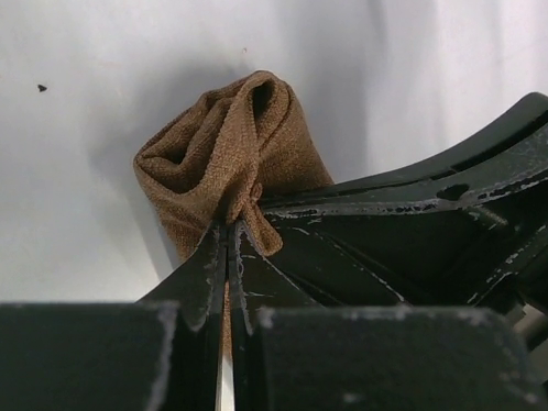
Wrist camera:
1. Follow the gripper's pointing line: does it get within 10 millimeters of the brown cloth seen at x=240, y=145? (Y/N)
N
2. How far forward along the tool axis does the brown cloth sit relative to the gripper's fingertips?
Around 9 millimeters forward.
